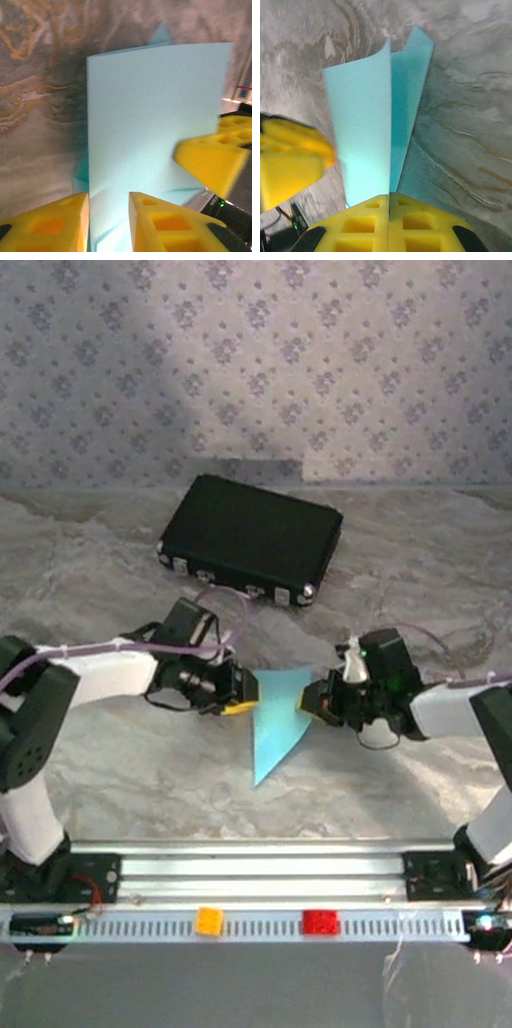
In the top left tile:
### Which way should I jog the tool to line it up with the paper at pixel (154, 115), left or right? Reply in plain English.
I'd say right.

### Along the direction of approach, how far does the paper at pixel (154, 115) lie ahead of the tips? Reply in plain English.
Looks like 3.9 centimeters.

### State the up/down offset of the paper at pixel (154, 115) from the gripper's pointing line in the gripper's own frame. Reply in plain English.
Move 2.7 centimeters up.

